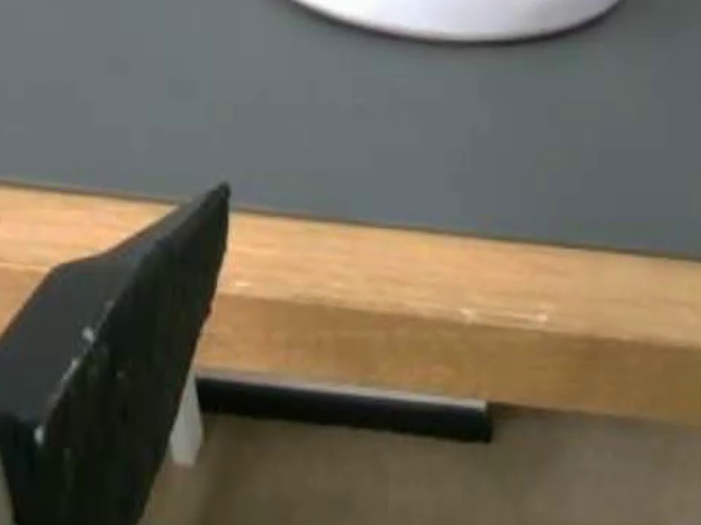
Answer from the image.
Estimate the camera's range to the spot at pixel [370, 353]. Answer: 0.185 metres
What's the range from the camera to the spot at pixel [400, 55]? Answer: 0.264 metres
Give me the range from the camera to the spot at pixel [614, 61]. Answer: 0.266 metres
